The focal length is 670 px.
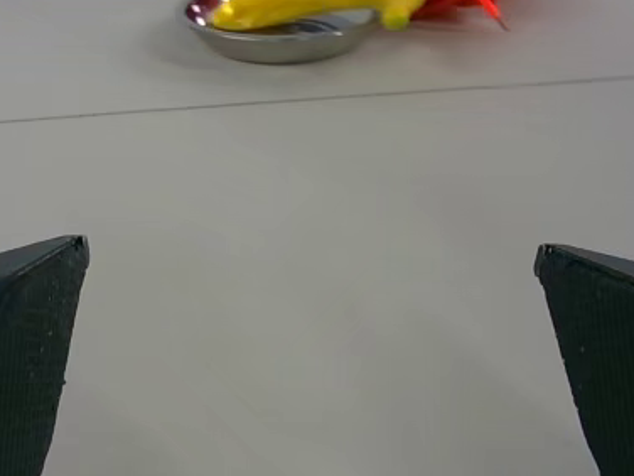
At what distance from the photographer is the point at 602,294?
0.283 ft

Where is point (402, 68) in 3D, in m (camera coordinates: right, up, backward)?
(0.053, 0.107, -0.420)

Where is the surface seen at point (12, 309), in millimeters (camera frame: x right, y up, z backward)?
(-34, -8, -71)

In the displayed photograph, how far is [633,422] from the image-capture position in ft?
0.269

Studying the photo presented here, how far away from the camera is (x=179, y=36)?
1.598ft

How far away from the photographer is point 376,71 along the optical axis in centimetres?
42.0

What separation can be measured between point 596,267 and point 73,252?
0.236 feet

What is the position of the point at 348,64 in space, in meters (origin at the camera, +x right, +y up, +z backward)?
(0.020, 0.112, -0.431)

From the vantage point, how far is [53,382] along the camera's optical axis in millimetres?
86

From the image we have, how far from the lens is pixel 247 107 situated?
0.392m

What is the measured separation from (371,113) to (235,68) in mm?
110

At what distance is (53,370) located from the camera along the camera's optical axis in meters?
0.086

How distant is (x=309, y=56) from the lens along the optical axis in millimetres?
428

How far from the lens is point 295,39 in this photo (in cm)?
41.5
